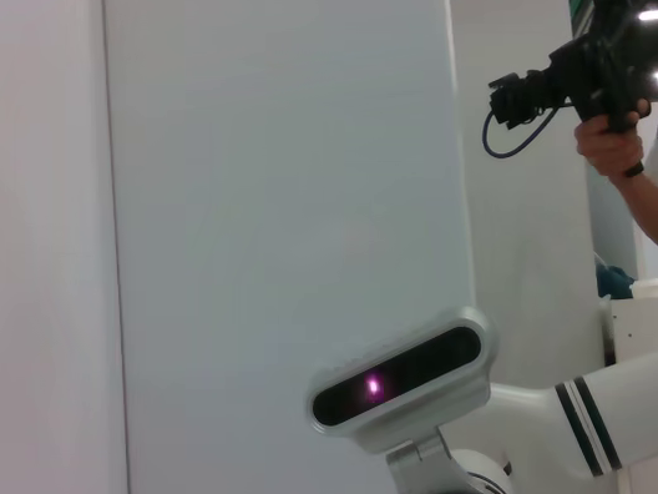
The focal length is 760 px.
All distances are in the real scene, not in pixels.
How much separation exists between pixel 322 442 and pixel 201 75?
0.42m

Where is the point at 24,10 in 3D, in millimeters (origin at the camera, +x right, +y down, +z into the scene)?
(-281, -218, 717)

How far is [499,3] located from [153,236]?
54.07 inches

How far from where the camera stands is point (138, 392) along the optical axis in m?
0.82

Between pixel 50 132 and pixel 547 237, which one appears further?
pixel 547 237

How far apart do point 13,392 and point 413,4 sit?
556mm

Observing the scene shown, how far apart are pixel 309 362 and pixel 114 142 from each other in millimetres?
328

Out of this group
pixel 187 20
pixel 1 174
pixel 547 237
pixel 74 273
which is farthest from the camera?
pixel 547 237

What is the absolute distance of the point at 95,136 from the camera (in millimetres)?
824

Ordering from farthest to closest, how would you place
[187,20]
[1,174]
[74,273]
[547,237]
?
[547,237] → [187,20] → [74,273] → [1,174]

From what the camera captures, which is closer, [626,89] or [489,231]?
[626,89]

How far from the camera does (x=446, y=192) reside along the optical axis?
2.652ft

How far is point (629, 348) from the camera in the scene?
1.75 meters

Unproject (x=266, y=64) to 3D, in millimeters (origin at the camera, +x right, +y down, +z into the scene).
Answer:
(-69, -201, 845)

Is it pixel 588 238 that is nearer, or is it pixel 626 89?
pixel 626 89

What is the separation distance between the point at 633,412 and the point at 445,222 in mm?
303

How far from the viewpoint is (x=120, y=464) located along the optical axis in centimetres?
80.0

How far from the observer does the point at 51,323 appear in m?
0.69

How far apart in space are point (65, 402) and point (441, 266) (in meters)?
0.40

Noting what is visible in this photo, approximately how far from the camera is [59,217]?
0.73 meters

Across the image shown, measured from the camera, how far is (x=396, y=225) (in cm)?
81.1

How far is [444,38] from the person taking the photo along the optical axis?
82.2 centimetres

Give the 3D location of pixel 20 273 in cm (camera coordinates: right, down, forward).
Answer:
(-26.3, 2.3, 65.4)
